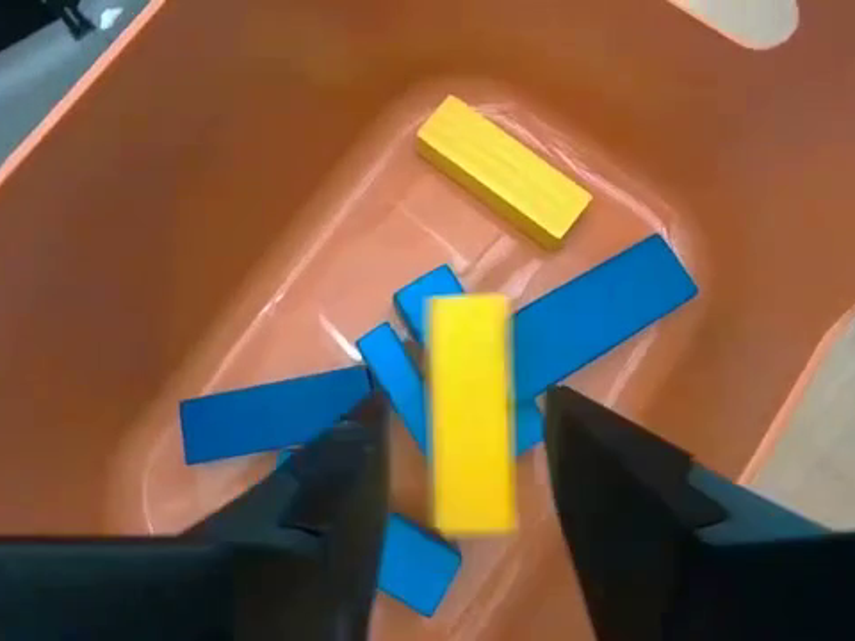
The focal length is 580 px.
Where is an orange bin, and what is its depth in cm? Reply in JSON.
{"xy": [168, 264], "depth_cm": 18.3}
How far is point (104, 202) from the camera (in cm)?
14.5
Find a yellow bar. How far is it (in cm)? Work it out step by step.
Pixel: (469, 148)
Edges: (430, 118), (572, 224)
Span in pixels = √((572 - 430)² + (224 - 118)²) = 177 px
Real span ≈ 7.2 cm
Distance from the camera = focal length · real span / span in pixels = 580 · 7.2 / 177 = 23.6 cm
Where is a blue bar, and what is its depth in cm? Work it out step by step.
Pixel: (268, 417)
Edges: (270, 383), (282, 447)
Span in pixels = √((282 - 270)² + (447 - 383)²) = 65 px
Real span ≈ 2.4 cm
Distance from the camera = focal length · real span / span in pixels = 580 · 2.4 / 65 = 21.4 cm
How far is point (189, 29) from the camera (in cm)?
13.5
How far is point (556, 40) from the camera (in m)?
0.207
